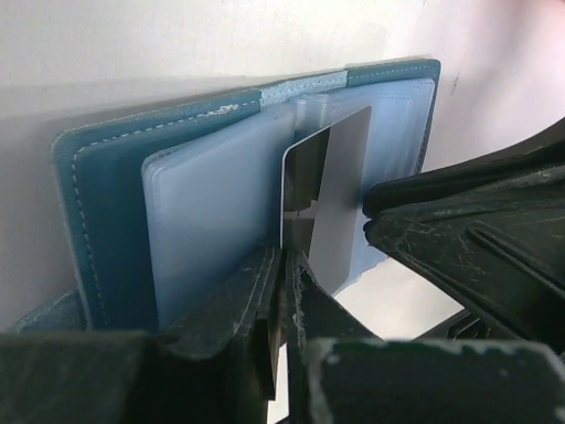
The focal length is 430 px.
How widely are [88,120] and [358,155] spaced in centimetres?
9.4

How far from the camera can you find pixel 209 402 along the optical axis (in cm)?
5.4

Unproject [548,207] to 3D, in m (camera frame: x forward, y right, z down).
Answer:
(0.142, 0.090, -0.002)

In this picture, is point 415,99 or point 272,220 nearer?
point 272,220

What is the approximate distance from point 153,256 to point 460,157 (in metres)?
0.200

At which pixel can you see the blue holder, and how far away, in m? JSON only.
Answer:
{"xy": [105, 203], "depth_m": 0.100}

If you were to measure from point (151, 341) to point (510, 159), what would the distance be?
16.5cm

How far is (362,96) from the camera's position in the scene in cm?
15.0

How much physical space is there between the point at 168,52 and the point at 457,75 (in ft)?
0.504

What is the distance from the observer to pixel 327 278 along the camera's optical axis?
0.179m

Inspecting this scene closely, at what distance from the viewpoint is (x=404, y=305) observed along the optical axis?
29.0 centimetres

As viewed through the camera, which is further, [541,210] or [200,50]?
[541,210]

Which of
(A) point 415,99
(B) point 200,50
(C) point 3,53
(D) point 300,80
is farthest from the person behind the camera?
(A) point 415,99

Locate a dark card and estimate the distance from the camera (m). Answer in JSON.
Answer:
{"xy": [324, 187], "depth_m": 0.150}

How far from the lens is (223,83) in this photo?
12.1cm

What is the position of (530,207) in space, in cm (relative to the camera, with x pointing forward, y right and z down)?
(14.3, 8.4, -0.2)

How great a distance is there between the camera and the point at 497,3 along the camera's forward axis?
0.203 metres

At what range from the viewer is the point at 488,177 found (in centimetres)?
16.7

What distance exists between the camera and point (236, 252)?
132 mm
